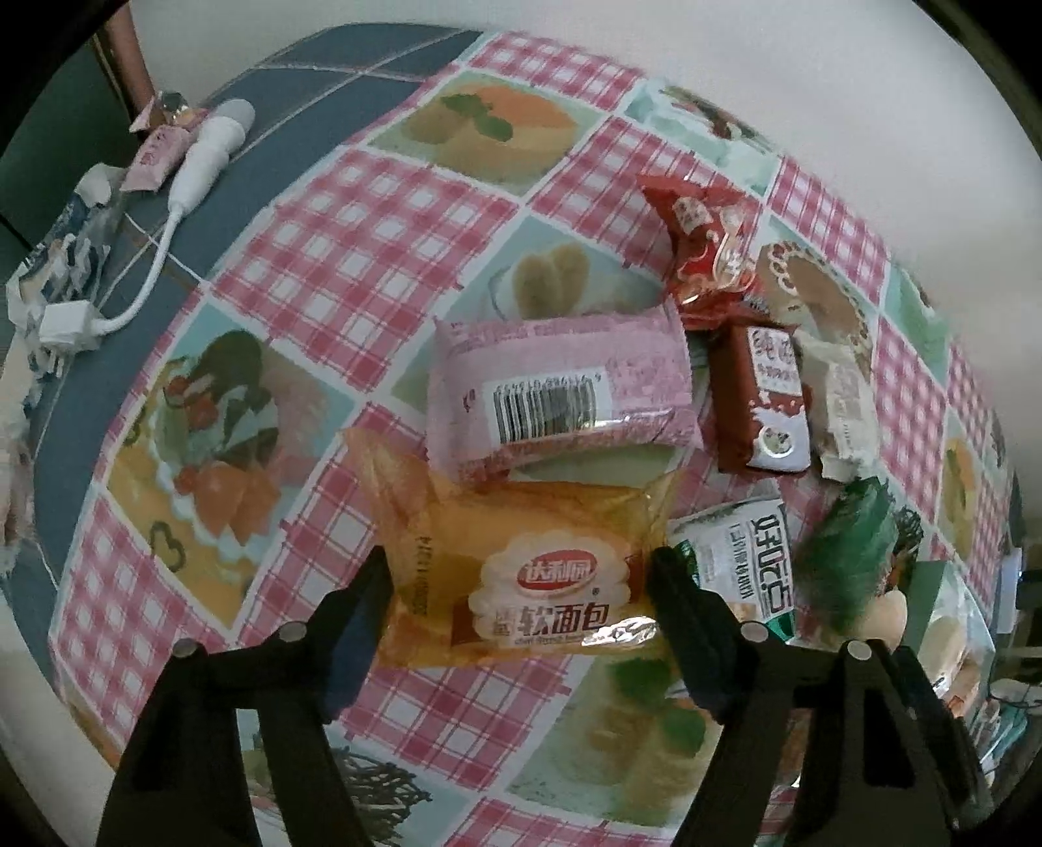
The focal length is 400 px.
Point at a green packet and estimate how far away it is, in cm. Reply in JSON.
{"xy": [732, 548], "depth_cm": 13.0}
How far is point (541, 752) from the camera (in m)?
0.128
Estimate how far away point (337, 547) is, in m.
0.138
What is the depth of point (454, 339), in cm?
13.0
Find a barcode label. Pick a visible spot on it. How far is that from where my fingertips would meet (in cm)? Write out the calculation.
Where the fingertips would meet: pixel (518, 551), depth: about 13.1 cm
Barcode label: pixel (548, 404), depth: about 12.2 cm
Ahead = object depth - fingertip depth = 12.2 - 13.1 = -0.9 cm
Right of the fingertips: about 0.9 cm
Down from the fingertips: about -4.8 cm
Distance = sqrt(ahead^2 + right^2 + down^2) = sqrt((-0.9)^2 + 0.9^2 + (-4.8)^2) = 5.0 cm
